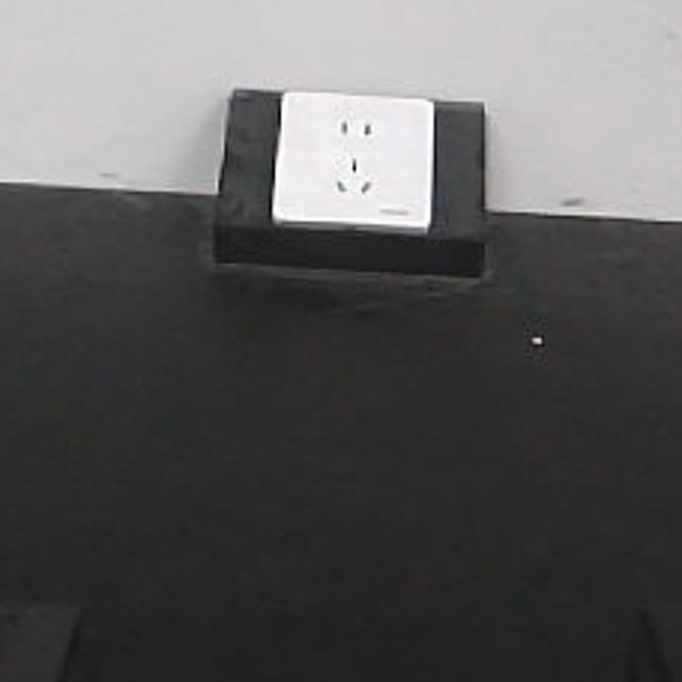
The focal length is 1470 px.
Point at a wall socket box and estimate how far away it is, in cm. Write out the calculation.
Position in the image: (339, 183)
Edge pixels: (221, 175), (484, 189)
Size in pixels = √((484 − 221)² + (189 − 175)²) = 263 px
Real size ≈ 14.4 cm
Distance = focal length × real size / size in pixels = 1470 × 14.4 / 263 = 80.5 cm
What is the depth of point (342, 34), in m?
0.830
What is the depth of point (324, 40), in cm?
83.2
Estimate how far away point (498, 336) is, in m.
0.746
